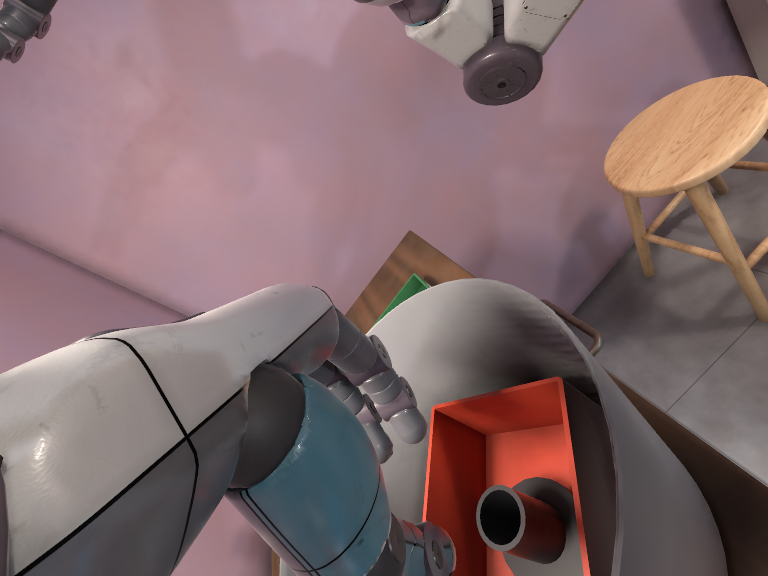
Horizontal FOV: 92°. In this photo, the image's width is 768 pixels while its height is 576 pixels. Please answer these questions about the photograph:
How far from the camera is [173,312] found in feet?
2.950

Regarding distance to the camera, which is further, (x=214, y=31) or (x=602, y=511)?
(x=214, y=31)

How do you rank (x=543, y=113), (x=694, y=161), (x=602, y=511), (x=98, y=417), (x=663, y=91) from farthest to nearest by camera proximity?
(x=663, y=91) > (x=543, y=113) > (x=694, y=161) > (x=602, y=511) > (x=98, y=417)

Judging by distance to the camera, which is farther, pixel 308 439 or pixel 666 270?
pixel 666 270

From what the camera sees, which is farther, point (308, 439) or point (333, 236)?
point (333, 236)

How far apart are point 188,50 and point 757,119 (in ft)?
3.517

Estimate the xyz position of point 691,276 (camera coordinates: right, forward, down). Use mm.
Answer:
(871, 1050, -33)

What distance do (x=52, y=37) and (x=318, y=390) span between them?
0.942m

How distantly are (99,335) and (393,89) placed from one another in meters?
0.909

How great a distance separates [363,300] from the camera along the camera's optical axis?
0.726m

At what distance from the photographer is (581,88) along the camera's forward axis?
981 mm

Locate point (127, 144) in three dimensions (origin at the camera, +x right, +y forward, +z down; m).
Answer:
(-0.525, 0.758, -0.293)

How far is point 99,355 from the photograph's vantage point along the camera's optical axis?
6.9 centimetres

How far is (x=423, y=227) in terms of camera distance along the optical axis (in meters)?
1.008

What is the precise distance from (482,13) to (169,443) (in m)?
0.589

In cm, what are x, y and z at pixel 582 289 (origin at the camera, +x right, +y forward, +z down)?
(67.2, 125.6, 0.5)

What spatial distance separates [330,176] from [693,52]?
1.071 metres

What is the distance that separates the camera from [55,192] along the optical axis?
0.756m

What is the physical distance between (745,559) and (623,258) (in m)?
1.233

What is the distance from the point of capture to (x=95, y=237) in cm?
80.5

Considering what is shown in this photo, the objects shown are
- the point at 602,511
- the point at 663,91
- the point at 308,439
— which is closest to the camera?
the point at 308,439

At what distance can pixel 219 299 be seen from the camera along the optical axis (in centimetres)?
93.1

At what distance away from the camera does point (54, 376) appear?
2.53 inches
